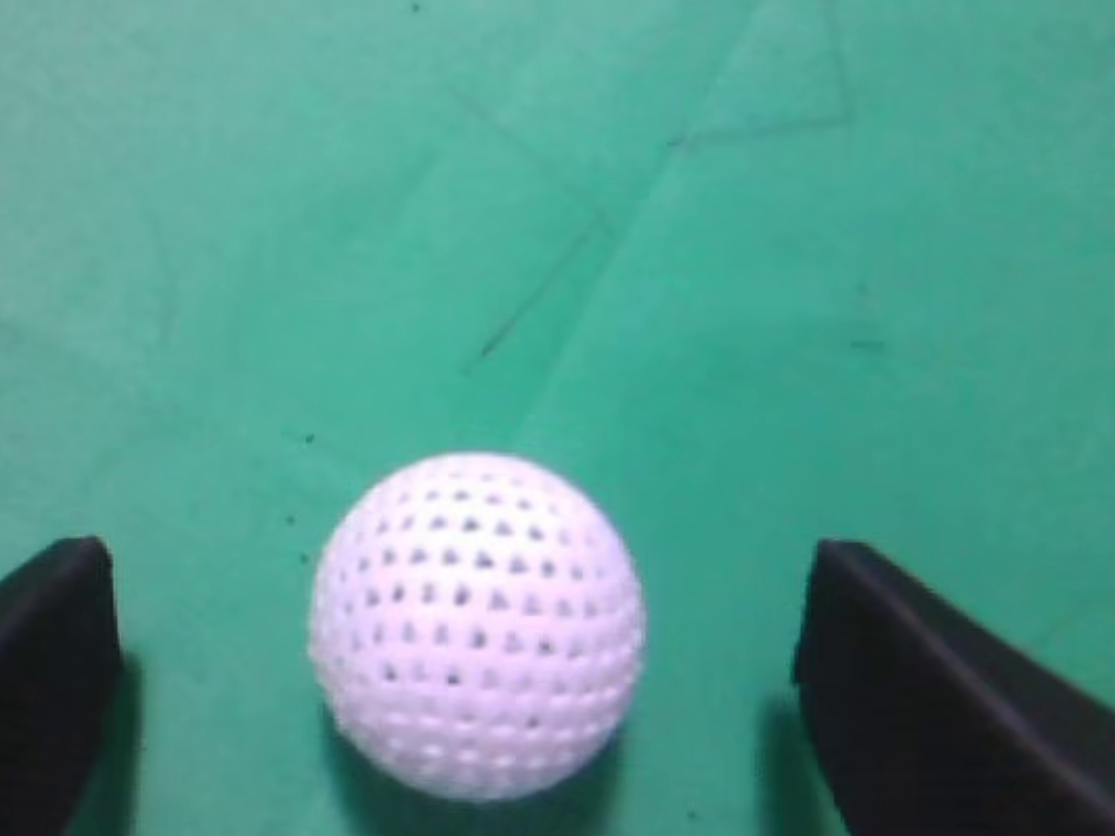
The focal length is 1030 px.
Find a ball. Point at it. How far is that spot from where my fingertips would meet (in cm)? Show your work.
Where the fingertips would meet: pixel (468, 618), depth ≈ 12.0 cm
Ball: pixel (478, 602), depth ≈ 10.9 cm
Forward = object depth - fingertip depth = 10.9 - 12.0 = -1.1 cm
Right of the fingertips ≈ 0.1 cm
Down from the fingertips ≈ -0.5 cm
Straight-line distance = sqrt(forward^2 + right^2 + down^2) = sqrt((-1.1)^2 + 0.1^2 + (-0.5)^2) = 1.2 cm
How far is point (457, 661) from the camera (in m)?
0.107
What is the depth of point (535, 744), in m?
0.109
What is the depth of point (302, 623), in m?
0.148
